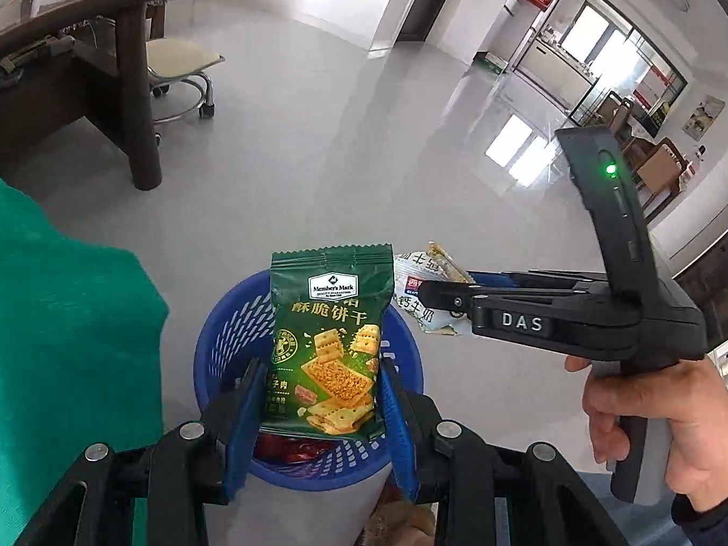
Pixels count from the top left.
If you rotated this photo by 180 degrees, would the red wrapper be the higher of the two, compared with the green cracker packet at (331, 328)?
yes
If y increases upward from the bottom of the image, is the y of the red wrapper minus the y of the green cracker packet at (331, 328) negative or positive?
negative
